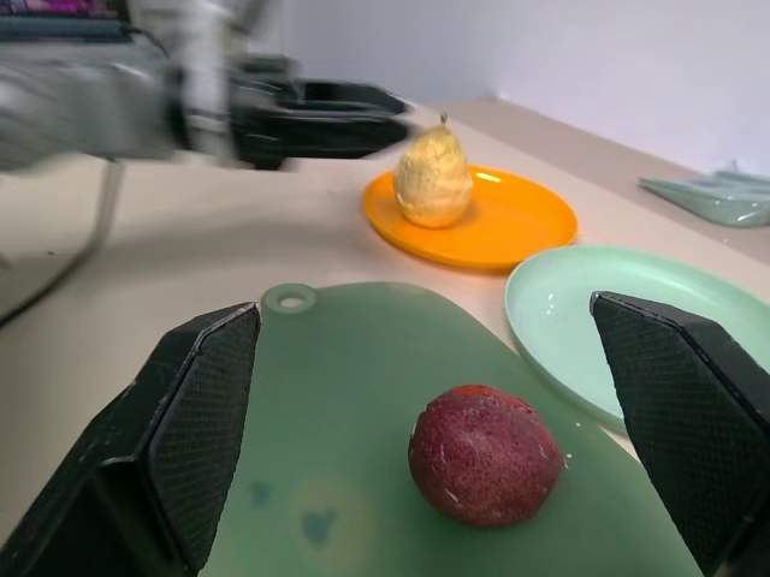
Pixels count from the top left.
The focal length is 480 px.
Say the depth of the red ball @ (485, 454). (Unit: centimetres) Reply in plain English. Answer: From the lens, the red ball @ (485, 454) is about 19.0 centimetres away.
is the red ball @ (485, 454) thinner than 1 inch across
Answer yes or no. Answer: no
